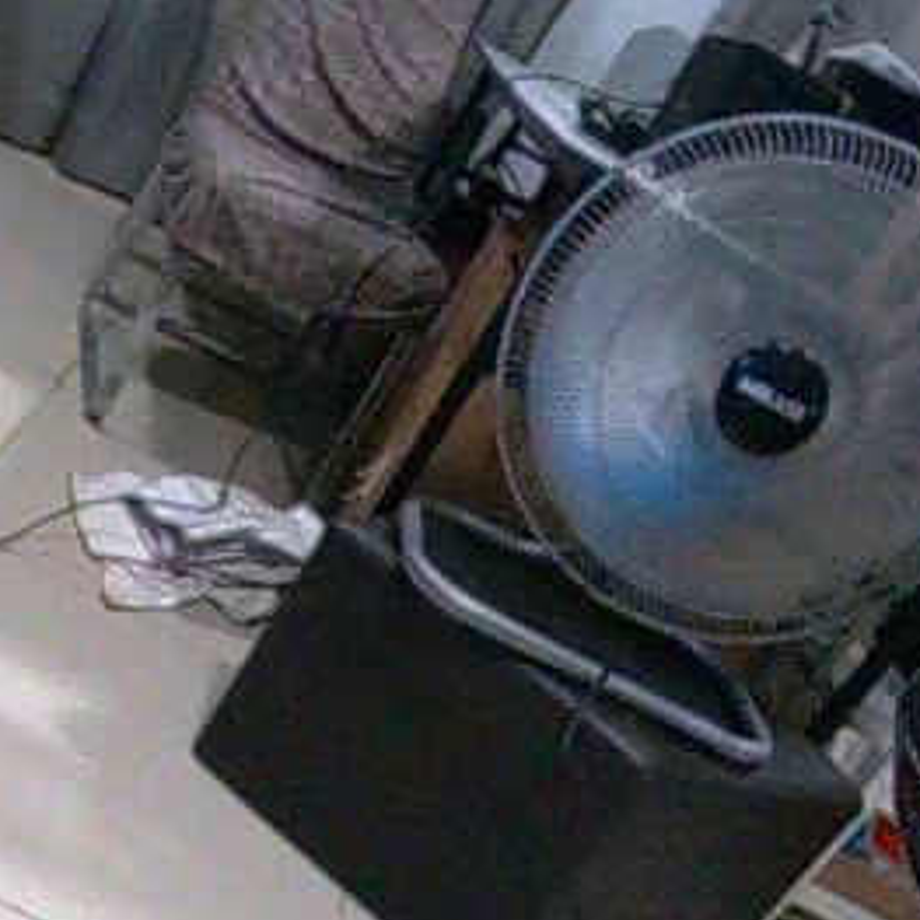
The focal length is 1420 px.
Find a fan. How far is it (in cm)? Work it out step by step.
Position in the image: (767, 330)
Endpoints: (603, 690), (888, 136)
Apparent size = sqrt((888 - 603)^2 + (690 - 136)^2) = 623 px
True size: about 53.6 cm
Depth = focal length * true size / apparent size = 1420 * 53.6 / 623 = 122.2 cm
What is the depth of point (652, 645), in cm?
142.8
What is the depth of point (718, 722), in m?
1.35
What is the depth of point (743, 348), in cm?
124.1
